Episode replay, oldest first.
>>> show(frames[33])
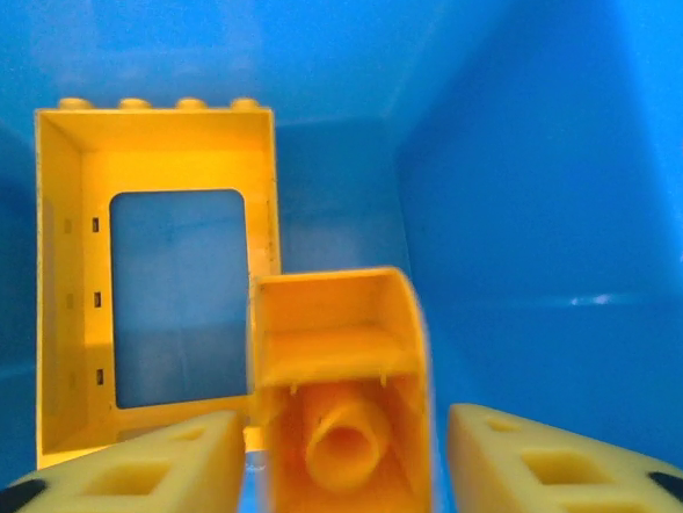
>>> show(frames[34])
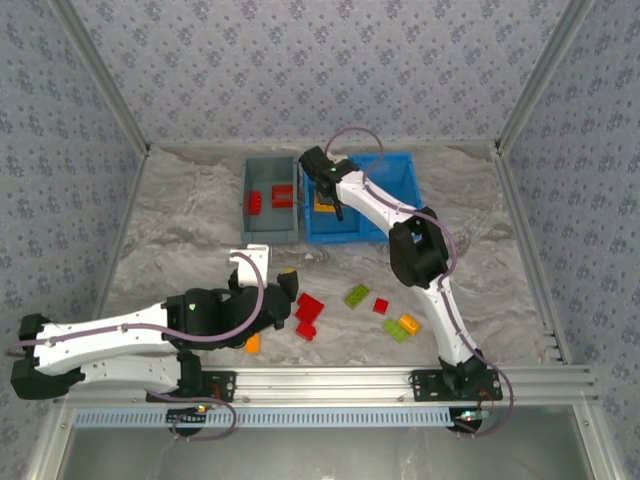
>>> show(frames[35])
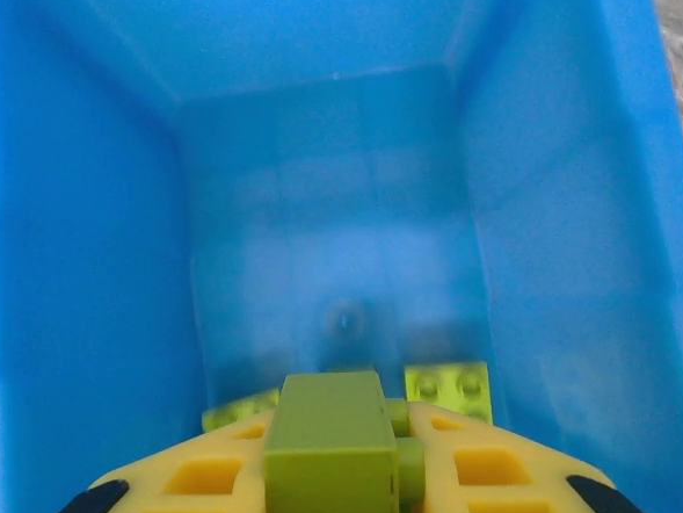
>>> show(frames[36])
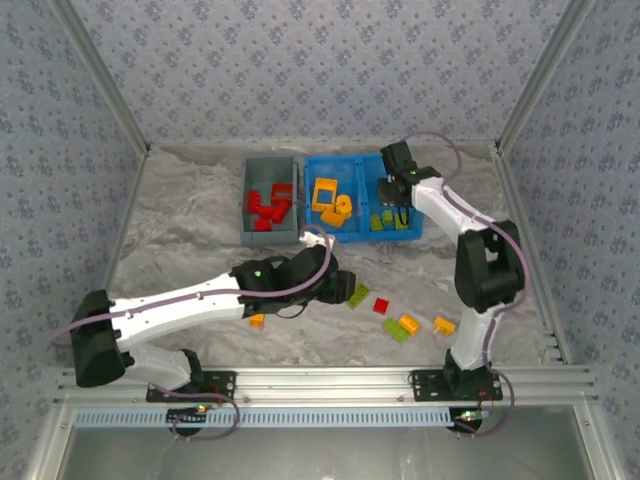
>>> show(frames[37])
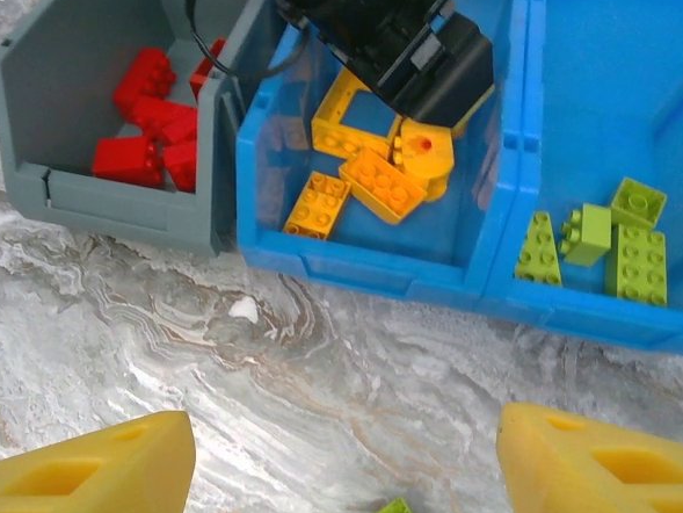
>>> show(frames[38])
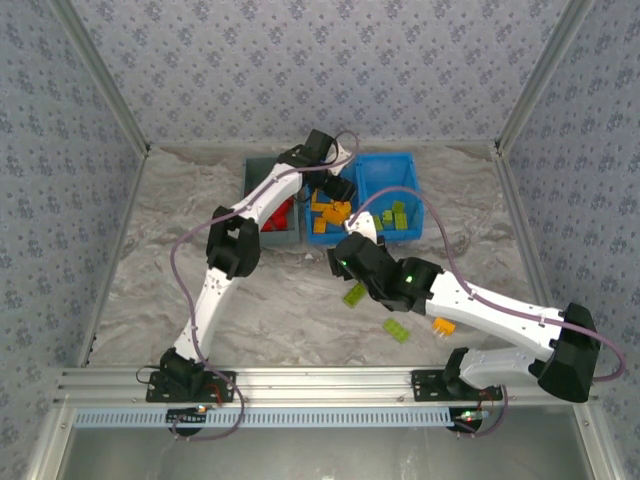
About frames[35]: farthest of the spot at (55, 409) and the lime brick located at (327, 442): The spot at (55, 409).
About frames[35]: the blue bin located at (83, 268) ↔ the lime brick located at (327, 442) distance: 9 cm.
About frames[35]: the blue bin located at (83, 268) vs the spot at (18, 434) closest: The spot at (18, 434).
